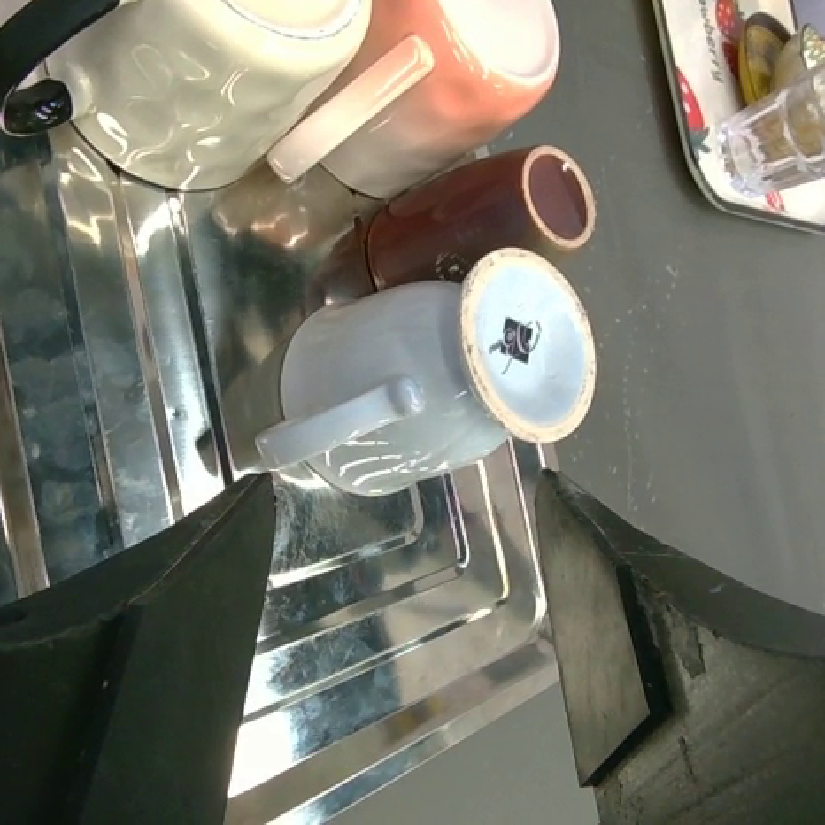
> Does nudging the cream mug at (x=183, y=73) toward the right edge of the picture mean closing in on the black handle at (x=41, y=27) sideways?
no
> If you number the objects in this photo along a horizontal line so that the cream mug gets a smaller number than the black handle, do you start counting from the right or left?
right
